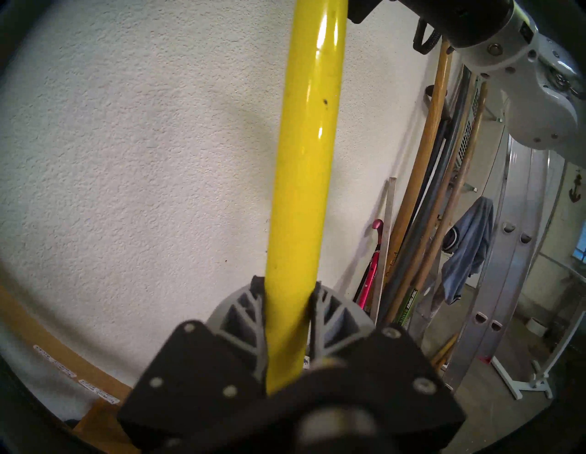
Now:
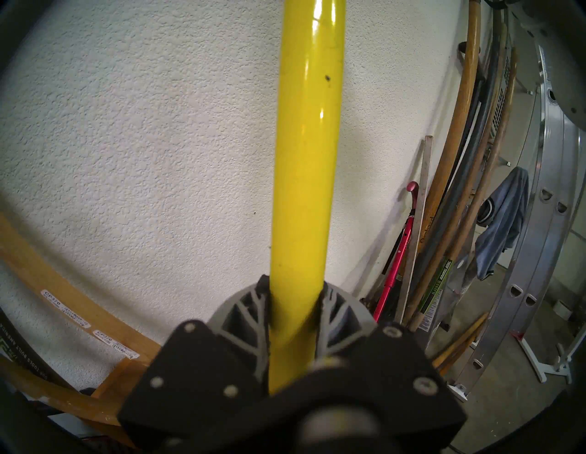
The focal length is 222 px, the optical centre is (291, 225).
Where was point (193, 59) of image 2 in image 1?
[170, 126]
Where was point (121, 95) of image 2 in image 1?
[100, 161]
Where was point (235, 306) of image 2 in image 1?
on the gripper
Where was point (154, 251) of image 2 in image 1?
[129, 300]
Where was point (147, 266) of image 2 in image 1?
[123, 314]
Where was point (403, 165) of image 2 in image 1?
[369, 205]
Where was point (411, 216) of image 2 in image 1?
[377, 251]
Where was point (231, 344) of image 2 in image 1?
on the gripper
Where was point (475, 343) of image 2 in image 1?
[446, 366]
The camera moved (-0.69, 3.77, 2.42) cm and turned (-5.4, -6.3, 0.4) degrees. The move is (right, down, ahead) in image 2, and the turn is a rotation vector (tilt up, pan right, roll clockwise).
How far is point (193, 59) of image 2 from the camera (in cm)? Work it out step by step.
Same point in image 1: (170, 126)
Lens distortion: too large to triangulate
Depth by eye ~ 18.3 cm
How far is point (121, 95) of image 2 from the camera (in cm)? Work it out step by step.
Same point in image 1: (100, 161)
Lens distortion: too large to triangulate
Depth by eye ~ 16.2 cm
